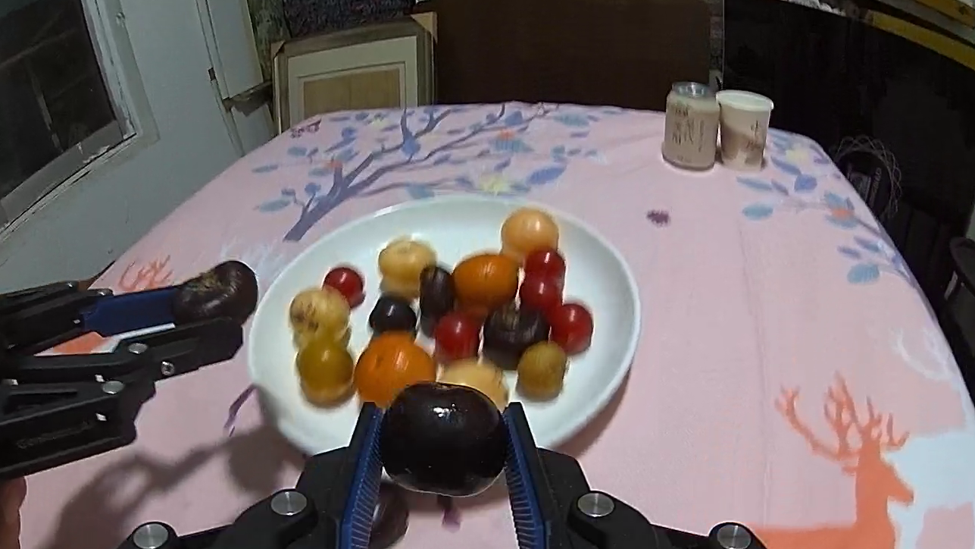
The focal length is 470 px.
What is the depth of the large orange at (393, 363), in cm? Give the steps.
True size: about 4.2 cm
Opposite edges: (356, 386), (421, 348)
Apparent size = sqrt((421 - 356)^2 + (386 - 348)^2) = 75 px
Distance from the camera = focal length * true size / apparent size = 470 * 4.2 / 75 = 26.3 cm
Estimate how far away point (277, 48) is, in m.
1.502
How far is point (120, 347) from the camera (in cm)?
13.5
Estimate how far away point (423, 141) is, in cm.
61.5
